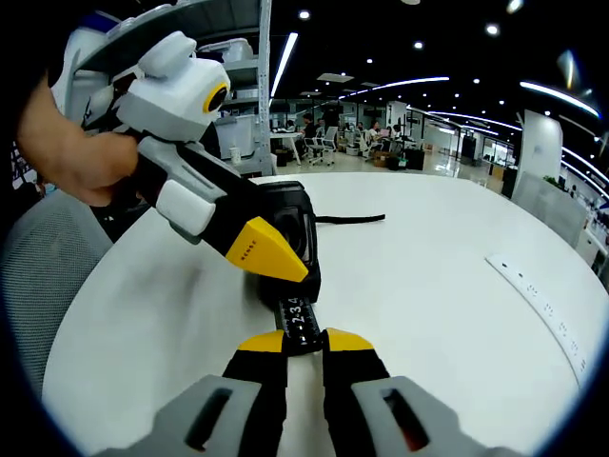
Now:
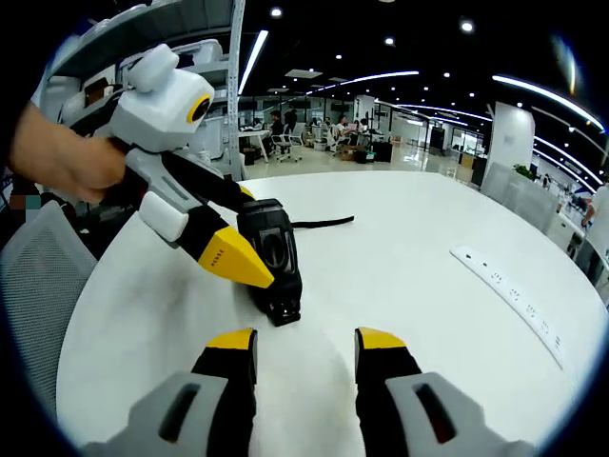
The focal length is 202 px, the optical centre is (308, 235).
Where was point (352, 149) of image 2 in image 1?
[384, 156]
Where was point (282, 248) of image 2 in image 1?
[298, 231]
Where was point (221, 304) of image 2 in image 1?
[230, 294]
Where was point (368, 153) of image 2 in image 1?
[400, 160]
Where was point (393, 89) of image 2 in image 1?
[425, 95]
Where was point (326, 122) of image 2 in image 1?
[359, 127]
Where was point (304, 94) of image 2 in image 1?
[337, 99]
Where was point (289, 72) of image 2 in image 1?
[321, 76]
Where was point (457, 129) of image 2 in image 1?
[488, 139]
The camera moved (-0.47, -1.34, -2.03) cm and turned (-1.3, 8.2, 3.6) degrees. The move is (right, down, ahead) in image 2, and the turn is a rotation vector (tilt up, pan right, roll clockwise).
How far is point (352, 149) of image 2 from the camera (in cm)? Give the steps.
Same point in image 1: (384, 156)
Lens distortion: too large to triangulate
Estimated depth ≈ 428.2 cm
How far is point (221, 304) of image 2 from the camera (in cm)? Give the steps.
Same point in image 1: (230, 294)
Lens distortion: too large to triangulate
Estimated depth ≈ 17.9 cm
